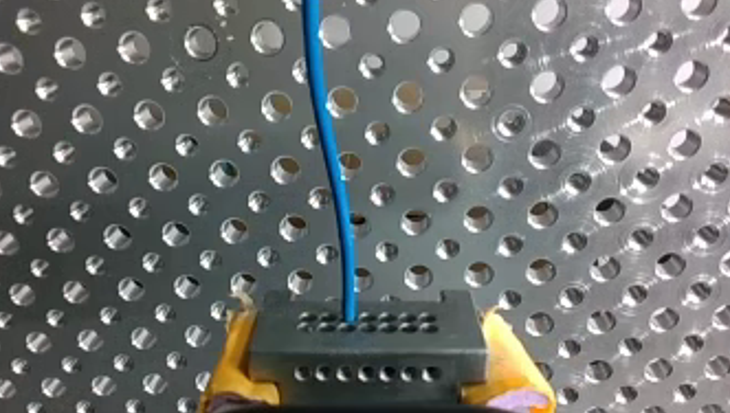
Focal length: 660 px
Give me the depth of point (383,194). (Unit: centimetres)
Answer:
Approx. 21.4cm
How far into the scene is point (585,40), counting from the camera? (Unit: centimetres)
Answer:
Approx. 19.7cm
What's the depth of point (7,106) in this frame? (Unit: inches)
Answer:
Approx. 8.2in
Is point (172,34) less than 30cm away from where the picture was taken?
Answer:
Yes
